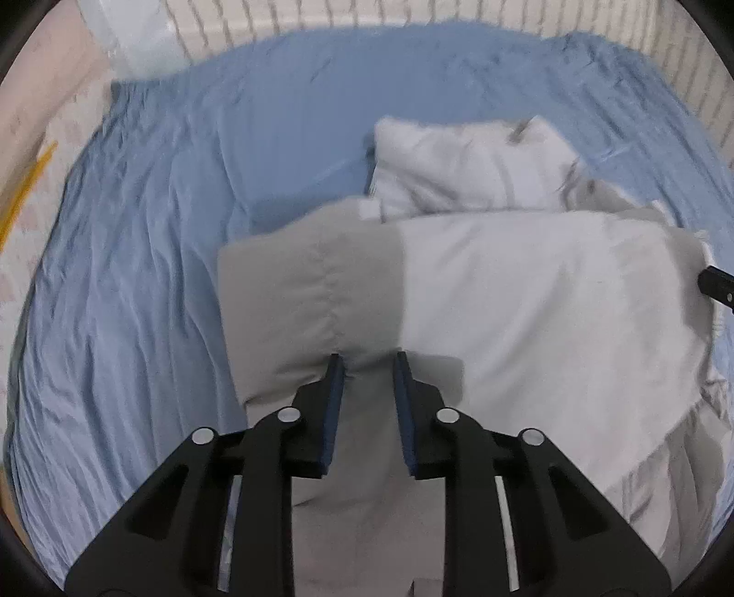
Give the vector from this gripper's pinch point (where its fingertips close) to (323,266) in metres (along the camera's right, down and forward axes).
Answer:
(-0.021, -0.050, 0.009)

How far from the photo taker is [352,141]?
12.55 inches

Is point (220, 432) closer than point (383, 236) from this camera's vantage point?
No

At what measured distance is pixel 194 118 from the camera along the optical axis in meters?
0.410

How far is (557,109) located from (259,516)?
24.35 inches

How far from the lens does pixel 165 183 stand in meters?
0.337

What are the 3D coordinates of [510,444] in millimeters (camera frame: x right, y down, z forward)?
(42, 43, 66)

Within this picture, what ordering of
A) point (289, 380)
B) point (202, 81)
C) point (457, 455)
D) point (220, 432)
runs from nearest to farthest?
point (457, 455), point (289, 380), point (220, 432), point (202, 81)

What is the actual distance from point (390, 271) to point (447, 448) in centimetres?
9.1

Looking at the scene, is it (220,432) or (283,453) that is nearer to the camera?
(283,453)

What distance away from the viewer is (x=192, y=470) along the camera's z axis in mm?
50

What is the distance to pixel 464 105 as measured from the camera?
34.5 centimetres

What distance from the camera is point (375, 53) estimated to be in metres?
0.441

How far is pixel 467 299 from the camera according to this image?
0.439 feet

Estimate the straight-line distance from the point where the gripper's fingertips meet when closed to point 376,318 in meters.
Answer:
0.025

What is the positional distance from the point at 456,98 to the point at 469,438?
18.59 inches

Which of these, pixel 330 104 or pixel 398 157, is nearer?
pixel 398 157

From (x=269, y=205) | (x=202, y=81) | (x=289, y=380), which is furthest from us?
(x=202, y=81)

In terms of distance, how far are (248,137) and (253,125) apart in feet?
0.114

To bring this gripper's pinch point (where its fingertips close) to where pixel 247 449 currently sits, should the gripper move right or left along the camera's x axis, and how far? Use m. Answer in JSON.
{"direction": "left", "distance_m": 0.031}

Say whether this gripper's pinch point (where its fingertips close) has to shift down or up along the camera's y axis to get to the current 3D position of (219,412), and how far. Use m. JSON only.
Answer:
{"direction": "down", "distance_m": 0.065}

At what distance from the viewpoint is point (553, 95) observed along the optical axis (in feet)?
1.194

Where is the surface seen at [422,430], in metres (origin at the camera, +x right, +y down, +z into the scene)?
(0.016, 0.038, 0.073)

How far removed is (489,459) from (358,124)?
0.394m

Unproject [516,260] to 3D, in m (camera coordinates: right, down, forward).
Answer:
(0.082, -0.020, 0.139)

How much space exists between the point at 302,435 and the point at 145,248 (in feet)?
1.212

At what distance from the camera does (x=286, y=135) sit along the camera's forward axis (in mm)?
342
